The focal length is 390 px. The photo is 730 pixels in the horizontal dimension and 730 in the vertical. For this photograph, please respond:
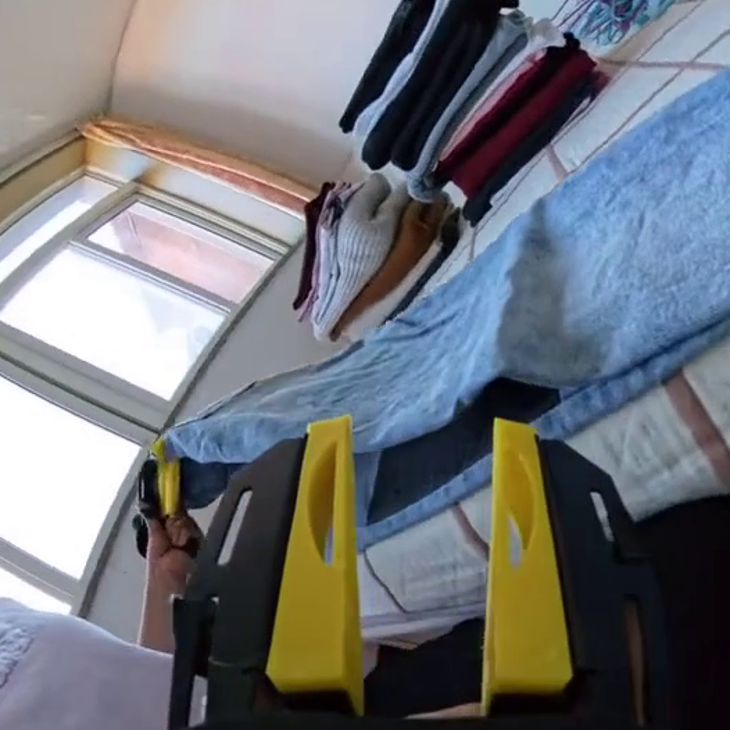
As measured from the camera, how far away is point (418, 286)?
0.880 metres

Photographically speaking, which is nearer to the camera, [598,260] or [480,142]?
[598,260]

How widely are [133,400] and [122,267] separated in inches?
35.75

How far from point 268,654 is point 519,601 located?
48mm

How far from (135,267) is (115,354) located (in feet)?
1.975

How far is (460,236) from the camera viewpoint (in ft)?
2.676

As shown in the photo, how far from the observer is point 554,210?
0.346 metres

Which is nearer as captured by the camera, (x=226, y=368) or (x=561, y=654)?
(x=561, y=654)

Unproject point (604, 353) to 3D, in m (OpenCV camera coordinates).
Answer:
(0.139, -0.014, 0.204)

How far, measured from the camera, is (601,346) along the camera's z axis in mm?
209

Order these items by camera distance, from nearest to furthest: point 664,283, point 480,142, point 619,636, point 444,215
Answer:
point 619,636 < point 664,283 < point 480,142 < point 444,215

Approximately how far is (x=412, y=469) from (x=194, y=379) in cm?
146.0

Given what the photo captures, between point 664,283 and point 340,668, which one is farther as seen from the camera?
point 664,283

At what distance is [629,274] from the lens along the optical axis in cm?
21.5

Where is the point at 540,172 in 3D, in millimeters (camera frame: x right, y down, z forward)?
(245, -304, 530)

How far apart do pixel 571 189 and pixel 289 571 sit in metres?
0.401

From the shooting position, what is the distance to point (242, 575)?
2.79 inches

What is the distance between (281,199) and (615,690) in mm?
2254

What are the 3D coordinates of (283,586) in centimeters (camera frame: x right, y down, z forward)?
(-1.8, 4.2, 6.8)

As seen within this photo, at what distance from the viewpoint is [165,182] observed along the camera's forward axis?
2.263 meters

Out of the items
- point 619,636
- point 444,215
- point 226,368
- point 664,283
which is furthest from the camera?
point 226,368

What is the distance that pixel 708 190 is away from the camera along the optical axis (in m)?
0.178

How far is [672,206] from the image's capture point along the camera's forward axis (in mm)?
205
